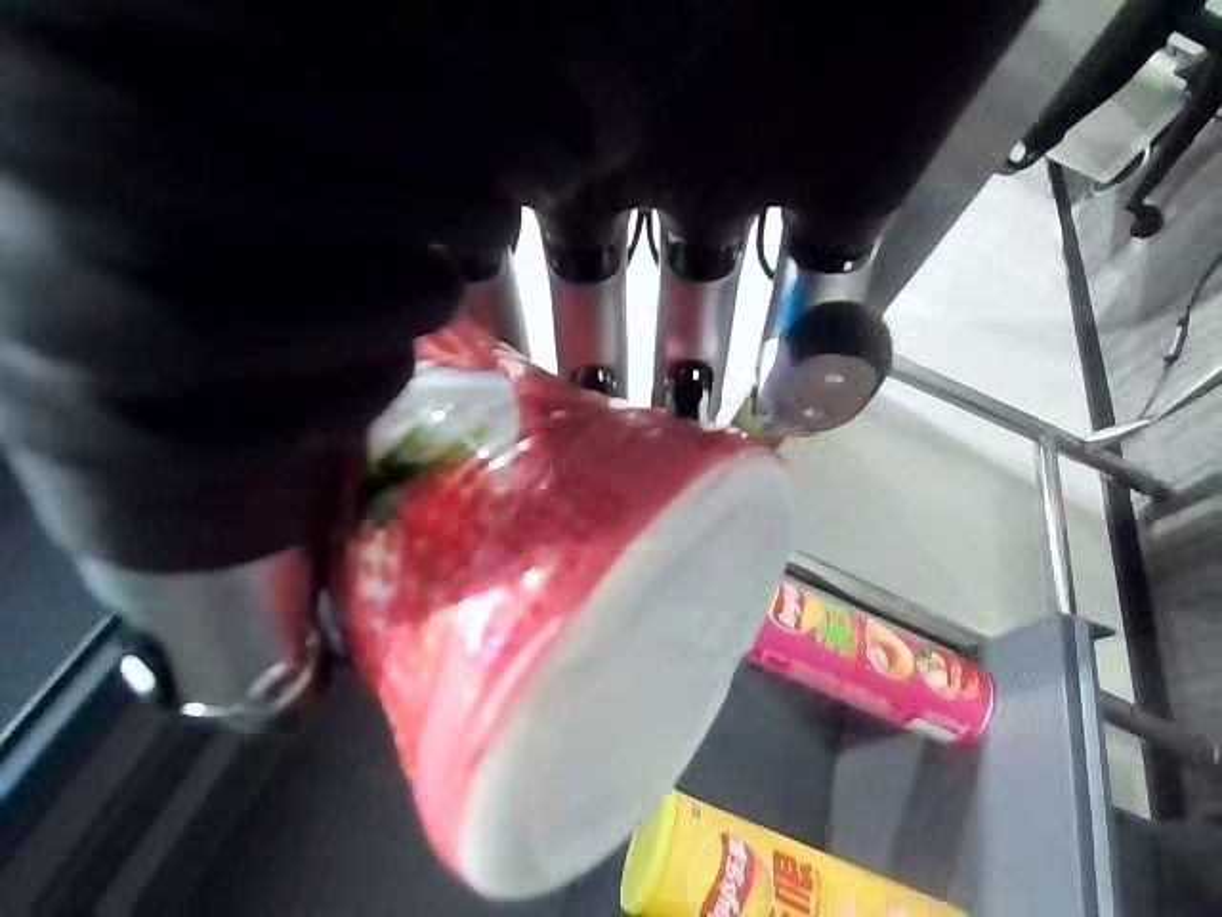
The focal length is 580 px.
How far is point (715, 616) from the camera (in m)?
0.09
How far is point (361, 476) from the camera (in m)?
0.08
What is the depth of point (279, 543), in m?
0.07
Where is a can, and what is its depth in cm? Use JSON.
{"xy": [892, 692], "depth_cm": 39.5}
